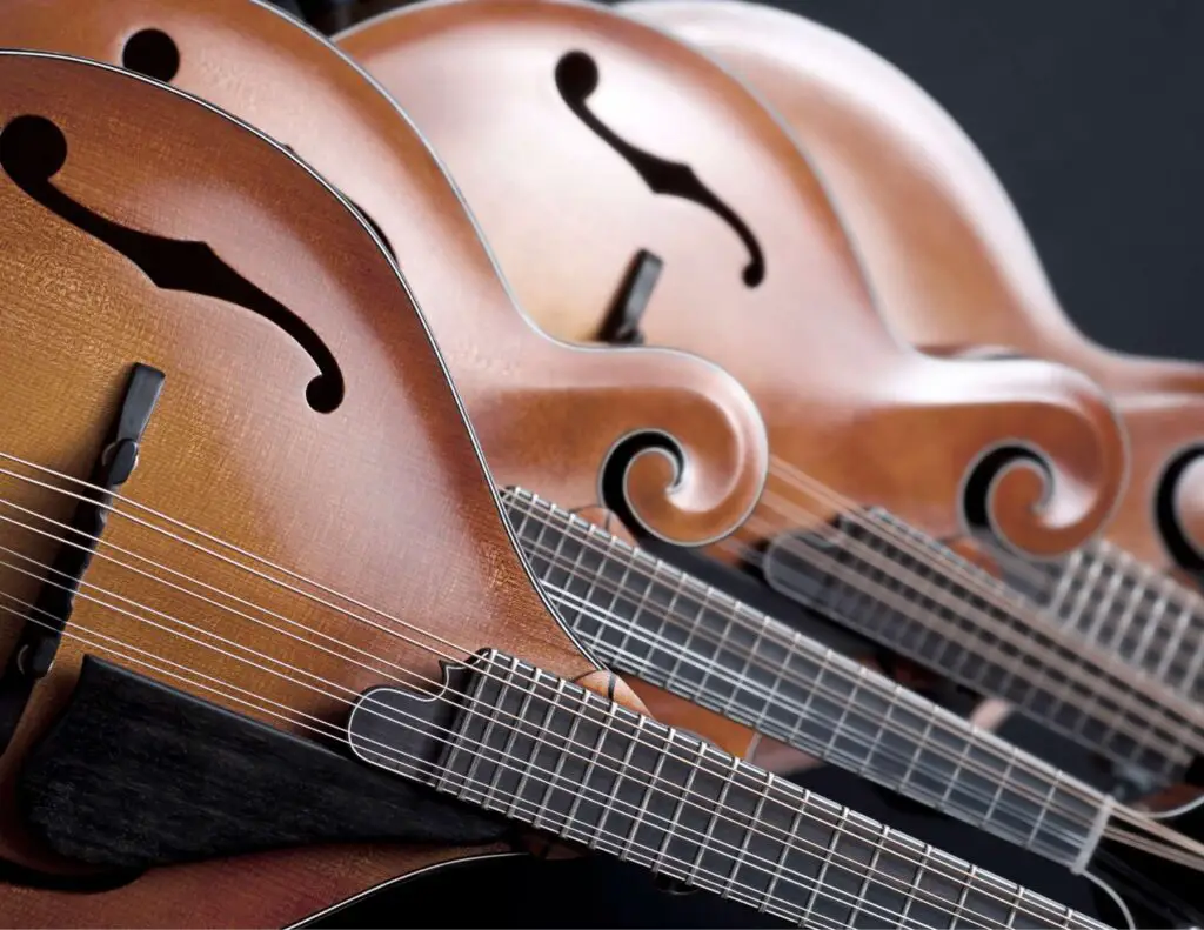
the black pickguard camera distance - 55.9 centimeters
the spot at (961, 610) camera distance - 75.5 centimeters
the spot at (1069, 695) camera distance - 78.9 centimeters
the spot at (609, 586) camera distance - 64.3 centimeters
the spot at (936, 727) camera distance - 68.6 centimeters
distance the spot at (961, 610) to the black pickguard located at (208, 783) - 32.3 centimeters
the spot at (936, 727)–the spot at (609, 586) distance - 13.5 centimeters
